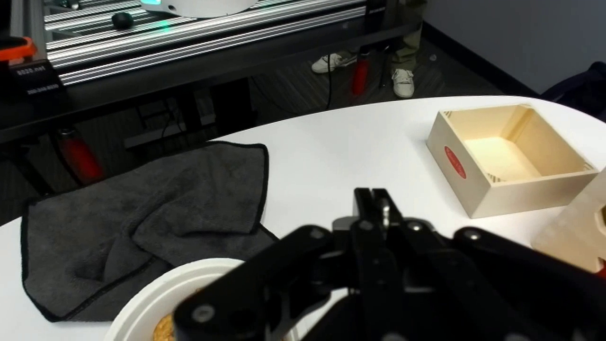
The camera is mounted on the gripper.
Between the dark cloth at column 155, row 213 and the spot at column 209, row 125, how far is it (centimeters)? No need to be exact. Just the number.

133

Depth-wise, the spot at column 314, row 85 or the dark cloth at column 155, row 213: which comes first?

dark cloth at column 155, row 213

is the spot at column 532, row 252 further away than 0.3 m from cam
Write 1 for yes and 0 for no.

0

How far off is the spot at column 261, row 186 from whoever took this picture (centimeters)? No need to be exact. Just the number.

43

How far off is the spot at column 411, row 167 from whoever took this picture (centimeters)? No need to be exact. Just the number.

46

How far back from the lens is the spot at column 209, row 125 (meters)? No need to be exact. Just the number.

1.63

